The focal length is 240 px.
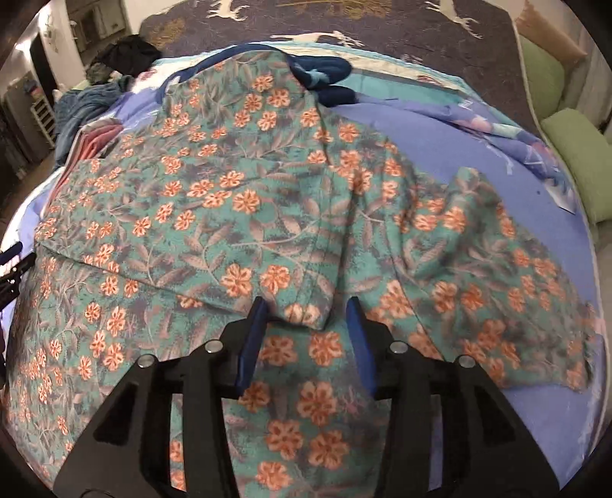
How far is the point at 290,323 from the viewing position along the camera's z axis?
11.6 cm

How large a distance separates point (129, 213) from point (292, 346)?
17.7 centimetres

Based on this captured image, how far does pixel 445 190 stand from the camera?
0.155 meters

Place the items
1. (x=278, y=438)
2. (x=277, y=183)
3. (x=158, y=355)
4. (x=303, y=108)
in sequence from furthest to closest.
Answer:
1. (x=303, y=108)
2. (x=277, y=183)
3. (x=158, y=355)
4. (x=278, y=438)

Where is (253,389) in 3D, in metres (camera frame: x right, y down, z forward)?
(-0.026, 0.071, 0.097)

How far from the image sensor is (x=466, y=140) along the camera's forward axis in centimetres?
20.7

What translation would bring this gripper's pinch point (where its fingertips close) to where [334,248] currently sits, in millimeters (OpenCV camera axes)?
(15, -34, 11)

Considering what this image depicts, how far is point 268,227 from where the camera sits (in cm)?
14.9

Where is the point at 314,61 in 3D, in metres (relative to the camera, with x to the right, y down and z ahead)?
(0.013, -0.269, 0.272)

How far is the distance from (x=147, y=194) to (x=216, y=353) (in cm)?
17.4

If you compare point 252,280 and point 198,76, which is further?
point 198,76

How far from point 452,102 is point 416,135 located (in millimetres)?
403

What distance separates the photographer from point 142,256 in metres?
0.142

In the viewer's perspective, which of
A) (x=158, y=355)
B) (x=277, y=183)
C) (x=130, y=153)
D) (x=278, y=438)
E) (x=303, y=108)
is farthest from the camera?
(x=130, y=153)

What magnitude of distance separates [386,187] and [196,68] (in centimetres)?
32.2

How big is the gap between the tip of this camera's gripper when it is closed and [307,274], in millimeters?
20

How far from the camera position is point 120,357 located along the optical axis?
0.334 ft

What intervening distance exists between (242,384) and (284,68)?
9.59 inches

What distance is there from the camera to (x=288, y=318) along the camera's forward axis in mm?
116

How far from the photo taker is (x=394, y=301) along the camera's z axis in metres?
0.117

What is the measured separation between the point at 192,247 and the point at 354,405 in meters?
0.133

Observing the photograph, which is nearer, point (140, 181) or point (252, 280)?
point (252, 280)

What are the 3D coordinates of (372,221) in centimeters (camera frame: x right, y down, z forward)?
(4.2, -1.4, 14.6)

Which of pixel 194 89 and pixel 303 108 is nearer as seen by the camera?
pixel 303 108

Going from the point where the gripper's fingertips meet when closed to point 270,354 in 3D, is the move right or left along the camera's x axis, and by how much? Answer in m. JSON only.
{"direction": "left", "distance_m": 0.019}

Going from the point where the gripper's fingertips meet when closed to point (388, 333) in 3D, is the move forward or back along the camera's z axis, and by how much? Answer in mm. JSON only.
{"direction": "back", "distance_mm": 43}

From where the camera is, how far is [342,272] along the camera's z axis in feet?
0.431
